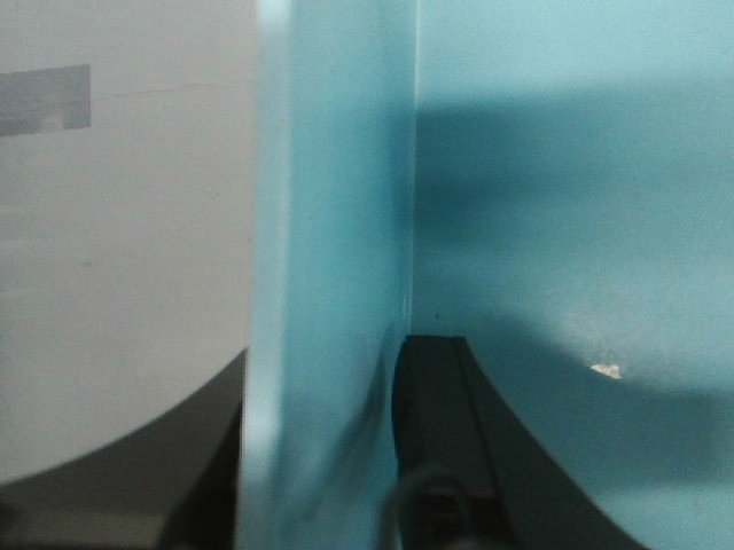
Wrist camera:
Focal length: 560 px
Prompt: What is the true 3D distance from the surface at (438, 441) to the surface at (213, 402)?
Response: 0.033 meters

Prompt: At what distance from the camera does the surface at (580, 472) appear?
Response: 0.145 meters

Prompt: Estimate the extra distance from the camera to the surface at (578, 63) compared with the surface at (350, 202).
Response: 0.059 meters

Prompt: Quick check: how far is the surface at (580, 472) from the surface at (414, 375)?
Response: 0.076 meters

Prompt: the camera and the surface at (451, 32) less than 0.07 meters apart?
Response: no

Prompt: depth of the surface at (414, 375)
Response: 0.097 meters

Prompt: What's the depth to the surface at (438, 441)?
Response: 0.077 meters

